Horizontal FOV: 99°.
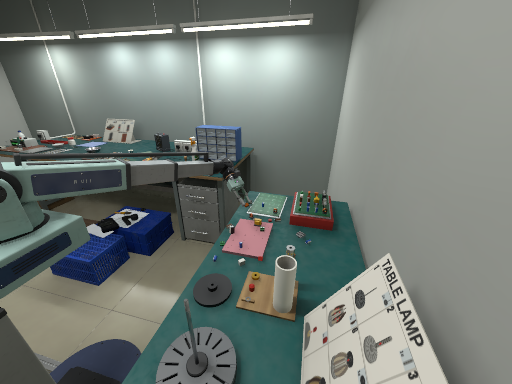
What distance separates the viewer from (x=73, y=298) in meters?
1.57

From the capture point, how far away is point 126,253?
1.91 meters

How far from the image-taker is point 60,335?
1333 millimetres

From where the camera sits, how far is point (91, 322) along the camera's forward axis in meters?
1.41

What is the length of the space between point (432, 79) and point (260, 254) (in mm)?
712

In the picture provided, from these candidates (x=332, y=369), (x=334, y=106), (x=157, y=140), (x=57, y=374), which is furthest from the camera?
(x=157, y=140)

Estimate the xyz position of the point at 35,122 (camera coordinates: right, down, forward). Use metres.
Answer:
(-3.316, -1.045, 3.271)

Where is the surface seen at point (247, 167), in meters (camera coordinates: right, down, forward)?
(-0.102, -0.295, 2.616)

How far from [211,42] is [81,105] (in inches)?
81.26

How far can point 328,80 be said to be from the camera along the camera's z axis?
6.989 feet

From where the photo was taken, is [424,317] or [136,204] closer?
[424,317]

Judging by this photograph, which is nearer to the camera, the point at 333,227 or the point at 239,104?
the point at 333,227

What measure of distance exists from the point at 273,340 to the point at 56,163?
776mm

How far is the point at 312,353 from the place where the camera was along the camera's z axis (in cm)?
49.0

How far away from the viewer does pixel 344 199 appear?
1.44 meters

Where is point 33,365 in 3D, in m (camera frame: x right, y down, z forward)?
(-0.589, 0.459, 0.576)

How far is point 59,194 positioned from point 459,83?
1.00 metres

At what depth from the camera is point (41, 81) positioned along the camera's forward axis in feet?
9.66

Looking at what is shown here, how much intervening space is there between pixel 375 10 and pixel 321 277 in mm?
1421

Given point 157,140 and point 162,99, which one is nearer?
point 157,140

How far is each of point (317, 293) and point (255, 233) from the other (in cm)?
35.4

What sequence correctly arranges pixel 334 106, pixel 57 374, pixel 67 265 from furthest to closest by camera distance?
pixel 334 106
pixel 67 265
pixel 57 374

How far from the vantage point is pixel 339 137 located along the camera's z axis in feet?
6.74
